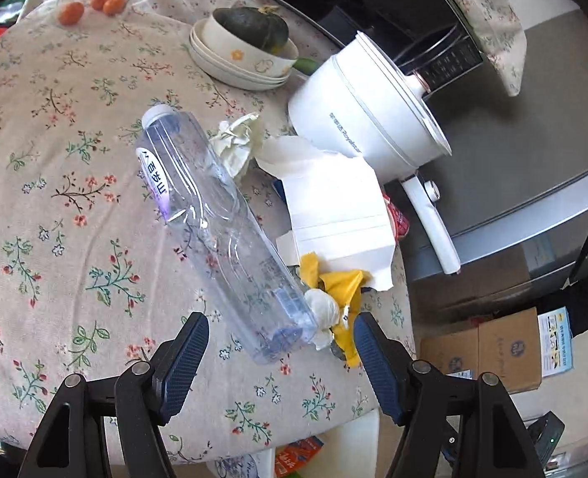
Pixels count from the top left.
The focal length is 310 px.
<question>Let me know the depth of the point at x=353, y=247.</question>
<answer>0.29 meters</answer>
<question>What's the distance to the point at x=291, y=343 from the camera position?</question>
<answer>0.20 meters</answer>
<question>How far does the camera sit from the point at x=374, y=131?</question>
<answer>0.30 meters</answer>
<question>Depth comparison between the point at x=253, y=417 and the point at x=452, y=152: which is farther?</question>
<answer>The point at x=452, y=152</answer>
